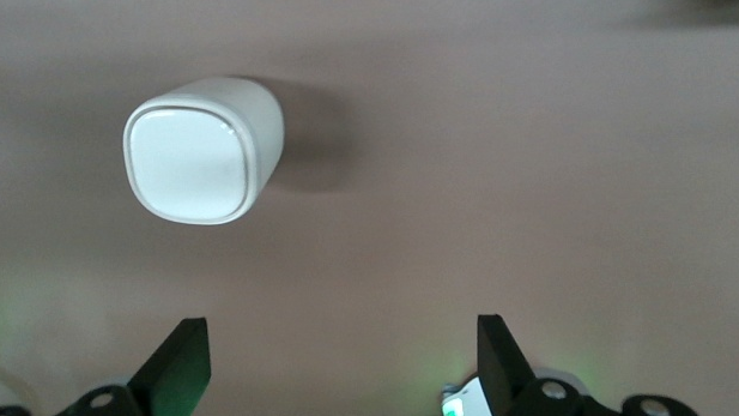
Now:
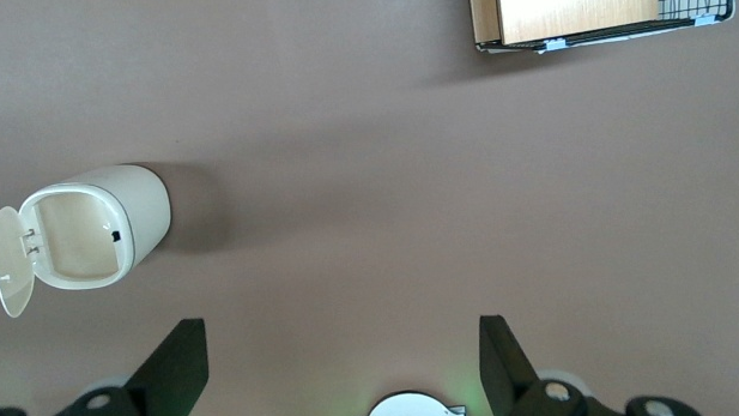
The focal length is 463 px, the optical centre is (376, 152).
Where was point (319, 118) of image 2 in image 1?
[484, 50]
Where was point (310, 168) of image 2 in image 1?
[460, 110]
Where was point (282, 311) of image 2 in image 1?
[391, 266]
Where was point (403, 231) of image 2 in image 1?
[552, 198]
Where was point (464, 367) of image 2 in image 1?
[580, 351]
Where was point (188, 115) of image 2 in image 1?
[322, 26]
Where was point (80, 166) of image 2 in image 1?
[181, 72]
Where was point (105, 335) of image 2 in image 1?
[188, 265]
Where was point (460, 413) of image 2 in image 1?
hidden
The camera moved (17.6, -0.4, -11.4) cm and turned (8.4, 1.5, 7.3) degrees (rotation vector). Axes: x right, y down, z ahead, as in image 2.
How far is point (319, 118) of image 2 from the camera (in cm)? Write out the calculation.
Same point in image 1: (484, 50)
Lens distortion: small
Corrected for the turn = (484, 50) rotated by (-8.4, -1.5, -7.3) degrees = (460, 108)
Shift in x = 460 − 319 = 141 px
Pixels from centre = 460 − 376 = 84 px
Depth = (focal length × move right − pixels from centre × move ahead) / shift = (463 × 17.6 − 84 × (-11.4)) / 141 = (8148.8 − (-957.6)) / 141 = 9106.4 / 141 = 64.6 cm
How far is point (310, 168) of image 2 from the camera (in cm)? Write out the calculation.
Same point in image 1: (460, 110)
Lens distortion: small
Corrected for the turn = (460, 110) rotated by (-8.4, -1.5, -7.3) degrees = (446, 168)
Shift in x = 446 − 310 = 136 px
Pixels from centre = 446 − 376 = 70 px
Depth = (focal length × move right − pixels from centre × move ahead) / shift = (463 × 17.6 − 70 × (-11.4)) / 136 = (8148.8 − (-798)) / 136 = 8946.8 / 136 = 65.8 cm
